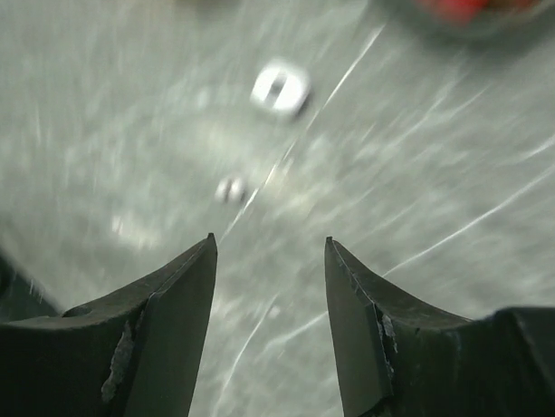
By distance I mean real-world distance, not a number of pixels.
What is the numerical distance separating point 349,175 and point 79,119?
0.302 meters

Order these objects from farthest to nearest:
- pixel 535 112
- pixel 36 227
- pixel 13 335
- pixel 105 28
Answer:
pixel 105 28, pixel 36 227, pixel 535 112, pixel 13 335

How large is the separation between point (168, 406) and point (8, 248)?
38.7 centimetres

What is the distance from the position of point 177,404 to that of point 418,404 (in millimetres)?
69

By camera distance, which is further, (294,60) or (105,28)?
(105,28)

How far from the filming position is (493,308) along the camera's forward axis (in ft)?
1.016

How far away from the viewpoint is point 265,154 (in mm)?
359

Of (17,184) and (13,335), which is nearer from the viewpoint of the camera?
(13,335)

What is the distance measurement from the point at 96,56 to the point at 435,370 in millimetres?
467

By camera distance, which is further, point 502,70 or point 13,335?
point 502,70

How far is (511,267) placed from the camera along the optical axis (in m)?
0.313

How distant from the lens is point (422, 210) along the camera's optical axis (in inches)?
13.04

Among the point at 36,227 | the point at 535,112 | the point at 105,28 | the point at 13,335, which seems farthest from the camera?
the point at 105,28

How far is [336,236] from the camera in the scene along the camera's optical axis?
13.29 inches

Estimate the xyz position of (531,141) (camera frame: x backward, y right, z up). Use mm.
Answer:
(-329, 239, 63)

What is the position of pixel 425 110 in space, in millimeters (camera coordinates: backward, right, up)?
(-346, 146, 97)

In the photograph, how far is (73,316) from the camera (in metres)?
0.071

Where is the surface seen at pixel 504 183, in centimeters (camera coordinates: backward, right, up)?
(-32.6, 21.1, 2.3)

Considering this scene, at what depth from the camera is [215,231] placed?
35.3 cm

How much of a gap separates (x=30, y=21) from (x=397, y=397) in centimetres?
54.8

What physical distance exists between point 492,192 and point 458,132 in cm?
6.5

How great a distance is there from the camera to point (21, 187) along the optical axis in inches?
15.34

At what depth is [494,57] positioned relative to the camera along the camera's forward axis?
13.61 inches
